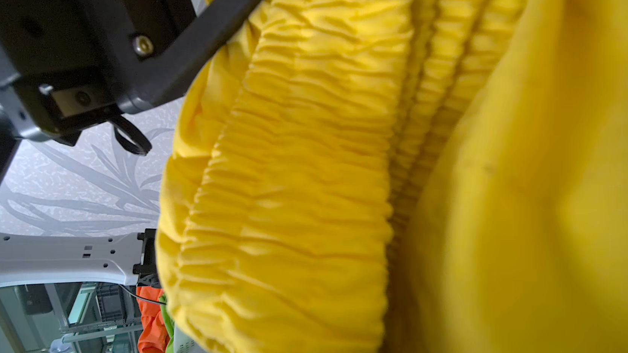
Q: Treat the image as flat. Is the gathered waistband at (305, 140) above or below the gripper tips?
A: above
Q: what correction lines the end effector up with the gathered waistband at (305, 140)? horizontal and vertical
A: 0.4 cm right / 6.6 cm up
